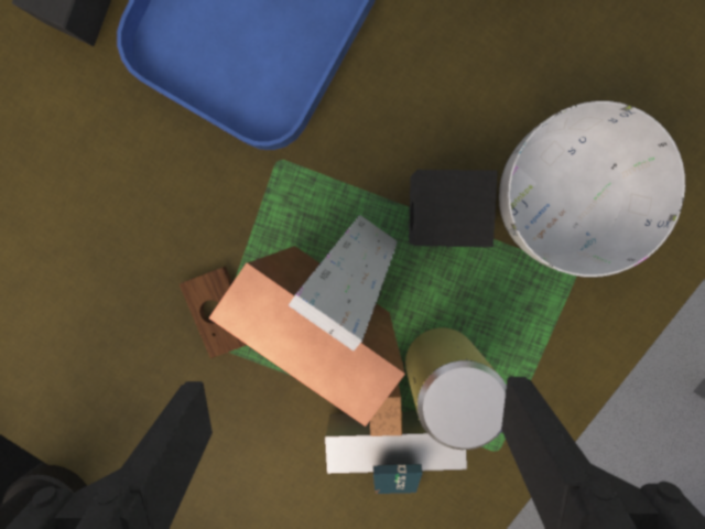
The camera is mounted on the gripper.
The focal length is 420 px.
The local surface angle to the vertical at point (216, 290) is 90 deg.
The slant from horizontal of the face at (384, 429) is 1 deg.
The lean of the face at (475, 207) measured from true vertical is 90 deg.
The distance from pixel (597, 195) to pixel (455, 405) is 25.3 cm.
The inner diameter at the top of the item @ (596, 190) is 14.3 cm.
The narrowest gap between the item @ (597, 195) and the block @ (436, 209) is 0.8 cm.
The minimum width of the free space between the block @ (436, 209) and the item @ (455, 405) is 8.7 cm.
